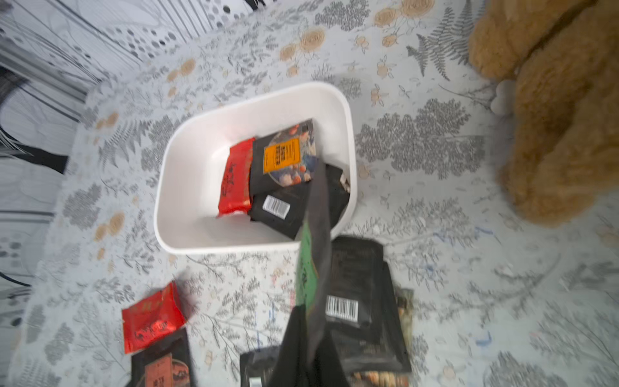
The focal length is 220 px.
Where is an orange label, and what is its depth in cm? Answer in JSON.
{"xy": [282, 155], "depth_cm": 26.8}
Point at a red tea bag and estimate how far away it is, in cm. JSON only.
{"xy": [151, 319], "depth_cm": 27.8}
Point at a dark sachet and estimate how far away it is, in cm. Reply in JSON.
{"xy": [162, 364], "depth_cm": 27.1}
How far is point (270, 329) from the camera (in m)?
0.250
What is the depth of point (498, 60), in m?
0.208
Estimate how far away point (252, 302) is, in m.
0.265
